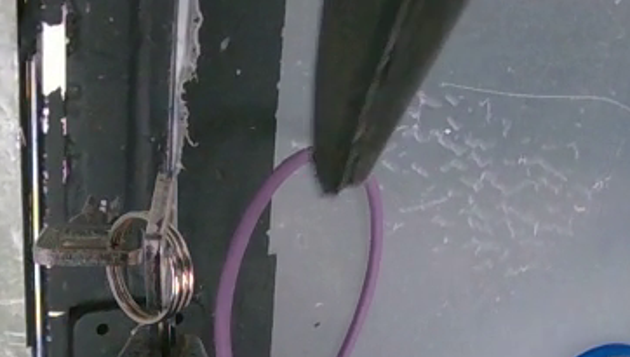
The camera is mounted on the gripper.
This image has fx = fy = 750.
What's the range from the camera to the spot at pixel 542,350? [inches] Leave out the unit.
21.9
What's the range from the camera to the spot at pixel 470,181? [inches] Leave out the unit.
18.7
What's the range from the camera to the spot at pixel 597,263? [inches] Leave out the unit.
22.3
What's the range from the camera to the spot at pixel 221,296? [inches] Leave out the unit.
15.3
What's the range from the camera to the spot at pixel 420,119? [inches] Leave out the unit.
17.4
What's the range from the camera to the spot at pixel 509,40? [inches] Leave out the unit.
18.2
